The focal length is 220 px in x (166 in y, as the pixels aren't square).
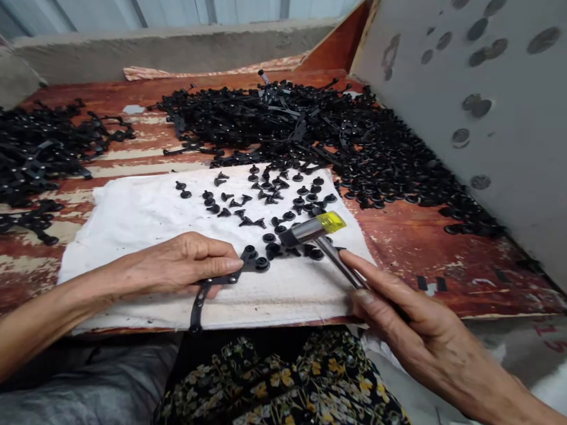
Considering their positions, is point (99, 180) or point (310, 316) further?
point (99, 180)

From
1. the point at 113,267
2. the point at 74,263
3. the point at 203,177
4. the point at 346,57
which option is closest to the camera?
the point at 113,267

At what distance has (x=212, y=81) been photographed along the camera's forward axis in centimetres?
56.0

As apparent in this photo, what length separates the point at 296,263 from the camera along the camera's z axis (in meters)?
0.25

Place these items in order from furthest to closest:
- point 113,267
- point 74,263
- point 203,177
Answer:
point 203,177 → point 74,263 → point 113,267

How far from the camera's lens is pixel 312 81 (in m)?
0.56

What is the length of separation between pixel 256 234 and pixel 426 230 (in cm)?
22.1

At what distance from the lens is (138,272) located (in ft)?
0.50

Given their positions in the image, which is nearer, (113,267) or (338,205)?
(113,267)

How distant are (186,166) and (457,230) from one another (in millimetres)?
416

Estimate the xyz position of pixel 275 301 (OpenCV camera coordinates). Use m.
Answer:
(-0.009, 0.121, 0.232)

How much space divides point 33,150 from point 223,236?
35.8 cm

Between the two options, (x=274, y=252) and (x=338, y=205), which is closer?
(x=274, y=252)

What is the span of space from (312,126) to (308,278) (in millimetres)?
324

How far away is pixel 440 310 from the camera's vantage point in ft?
0.57

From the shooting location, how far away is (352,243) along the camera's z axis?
0.898ft

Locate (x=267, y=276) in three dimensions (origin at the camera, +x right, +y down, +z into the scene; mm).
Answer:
(-18, 92, 239)

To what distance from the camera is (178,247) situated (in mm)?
179

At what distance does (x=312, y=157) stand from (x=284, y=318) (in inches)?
11.24

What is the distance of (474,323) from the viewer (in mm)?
539

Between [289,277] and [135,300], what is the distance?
0.555ft

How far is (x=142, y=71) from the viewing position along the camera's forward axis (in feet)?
1.77

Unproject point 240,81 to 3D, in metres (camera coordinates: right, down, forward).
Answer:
(-0.119, -0.485, 0.559)
